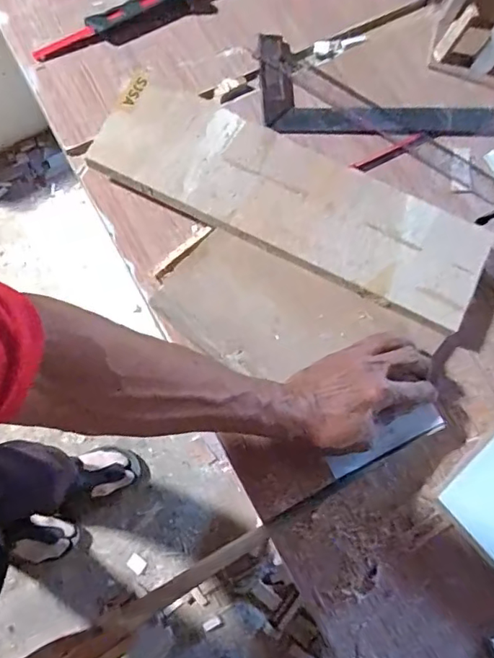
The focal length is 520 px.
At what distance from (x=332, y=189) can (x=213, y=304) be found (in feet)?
0.525

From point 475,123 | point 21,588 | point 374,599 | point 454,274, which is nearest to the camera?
point 374,599

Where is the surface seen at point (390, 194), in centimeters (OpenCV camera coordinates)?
(13.6, -12.8, 51.5)

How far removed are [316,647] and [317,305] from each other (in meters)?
0.925

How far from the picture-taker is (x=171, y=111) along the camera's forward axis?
0.513 meters

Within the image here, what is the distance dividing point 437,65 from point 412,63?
2.7 centimetres

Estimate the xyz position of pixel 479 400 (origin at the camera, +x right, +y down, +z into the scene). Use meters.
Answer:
(0.221, 0.069, 0.513)

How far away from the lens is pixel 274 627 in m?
1.096

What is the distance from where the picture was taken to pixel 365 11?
2.010 ft

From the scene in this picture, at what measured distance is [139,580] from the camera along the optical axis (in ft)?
3.656

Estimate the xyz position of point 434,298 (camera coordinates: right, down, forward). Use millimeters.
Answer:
(172, -27, 497)

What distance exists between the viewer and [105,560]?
43.54 inches

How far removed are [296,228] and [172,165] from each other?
0.436 ft

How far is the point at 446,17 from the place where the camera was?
0.598m

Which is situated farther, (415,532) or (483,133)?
(483,133)

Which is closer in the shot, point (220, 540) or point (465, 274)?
point (465, 274)

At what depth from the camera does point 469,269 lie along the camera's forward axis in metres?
0.506

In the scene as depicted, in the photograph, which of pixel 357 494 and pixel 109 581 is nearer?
pixel 357 494

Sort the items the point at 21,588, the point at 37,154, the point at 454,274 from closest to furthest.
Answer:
the point at 454,274 → the point at 21,588 → the point at 37,154

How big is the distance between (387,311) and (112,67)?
386 mm

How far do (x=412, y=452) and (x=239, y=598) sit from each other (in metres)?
0.800

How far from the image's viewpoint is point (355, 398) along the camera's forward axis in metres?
0.410

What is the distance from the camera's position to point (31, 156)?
4.228 ft
